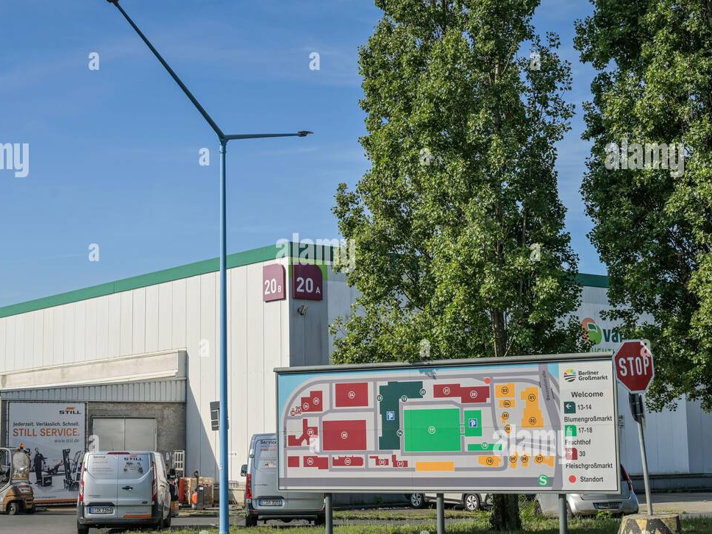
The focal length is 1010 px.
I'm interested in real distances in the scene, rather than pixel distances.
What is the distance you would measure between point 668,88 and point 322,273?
1799cm

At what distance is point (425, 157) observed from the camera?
22840mm

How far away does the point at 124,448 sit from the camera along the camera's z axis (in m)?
39.6

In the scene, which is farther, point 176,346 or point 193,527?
point 176,346

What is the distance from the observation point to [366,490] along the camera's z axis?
19642mm

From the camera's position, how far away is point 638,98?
23.0 m

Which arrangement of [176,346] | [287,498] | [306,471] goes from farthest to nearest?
[176,346], [287,498], [306,471]

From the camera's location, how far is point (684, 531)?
21451mm

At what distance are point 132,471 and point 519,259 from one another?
983 cm

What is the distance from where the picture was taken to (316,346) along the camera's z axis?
123ft

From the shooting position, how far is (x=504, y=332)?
22249 millimetres

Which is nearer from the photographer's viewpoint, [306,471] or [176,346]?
[306,471]

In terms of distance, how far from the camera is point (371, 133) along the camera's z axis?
81.9 ft

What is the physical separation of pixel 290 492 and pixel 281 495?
1.38 feet

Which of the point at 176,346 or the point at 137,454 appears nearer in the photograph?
the point at 137,454

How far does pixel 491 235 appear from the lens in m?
21.5

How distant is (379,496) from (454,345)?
59.0 feet

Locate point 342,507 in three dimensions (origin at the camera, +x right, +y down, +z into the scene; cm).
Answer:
(-48, 843, 3525)

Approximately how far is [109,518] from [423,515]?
9.90 meters

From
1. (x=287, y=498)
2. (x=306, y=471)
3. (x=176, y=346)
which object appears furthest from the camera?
(x=176, y=346)

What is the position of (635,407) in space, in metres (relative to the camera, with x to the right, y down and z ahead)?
(4.68, 2.36, 17.06)

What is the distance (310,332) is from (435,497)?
778 cm

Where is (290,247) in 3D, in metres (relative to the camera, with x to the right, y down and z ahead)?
(-2.42, -0.72, 37.49)
